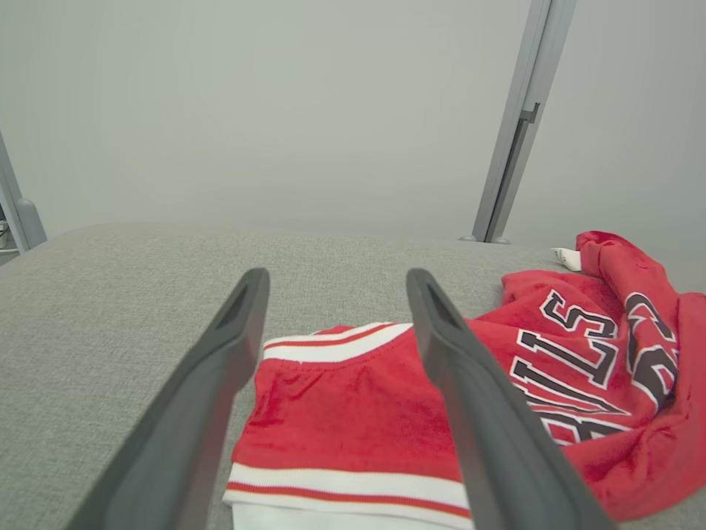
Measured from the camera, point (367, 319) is 28.4 centimeters away.
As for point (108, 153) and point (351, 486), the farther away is point (108, 153).
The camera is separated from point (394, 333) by 22.2 centimeters.
